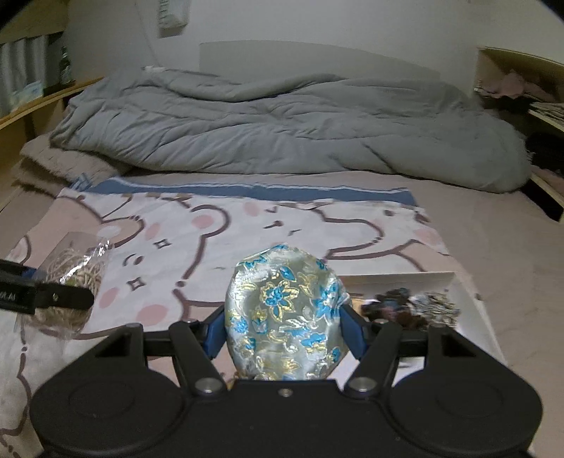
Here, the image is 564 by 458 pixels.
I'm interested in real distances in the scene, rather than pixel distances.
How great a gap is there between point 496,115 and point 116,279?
5.312 ft

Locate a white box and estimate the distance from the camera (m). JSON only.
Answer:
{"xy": [470, 302], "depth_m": 0.312}

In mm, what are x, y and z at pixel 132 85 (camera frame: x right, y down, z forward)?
(-595, -606, 730)

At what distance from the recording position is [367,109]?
0.853 metres

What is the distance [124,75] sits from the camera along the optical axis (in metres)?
0.735

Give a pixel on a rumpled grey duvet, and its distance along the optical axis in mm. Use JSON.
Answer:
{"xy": [282, 123], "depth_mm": 766}

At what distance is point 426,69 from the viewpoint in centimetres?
94.6

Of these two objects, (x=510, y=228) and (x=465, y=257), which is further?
(x=510, y=228)

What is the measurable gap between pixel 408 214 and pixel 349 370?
398 mm

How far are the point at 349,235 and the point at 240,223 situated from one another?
0.209m

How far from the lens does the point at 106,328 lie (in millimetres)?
298

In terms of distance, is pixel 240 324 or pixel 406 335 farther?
pixel 240 324

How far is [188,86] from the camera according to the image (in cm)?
81.5

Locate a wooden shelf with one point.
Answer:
(33, 105)

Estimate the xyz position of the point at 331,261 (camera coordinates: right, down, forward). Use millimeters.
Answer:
(71, 28, 432)

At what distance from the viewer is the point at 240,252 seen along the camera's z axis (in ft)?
1.460

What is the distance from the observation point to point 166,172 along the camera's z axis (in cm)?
70.9

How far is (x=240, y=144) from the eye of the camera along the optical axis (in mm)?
693

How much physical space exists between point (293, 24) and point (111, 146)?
90.4 centimetres

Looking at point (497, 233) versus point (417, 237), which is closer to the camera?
point (417, 237)
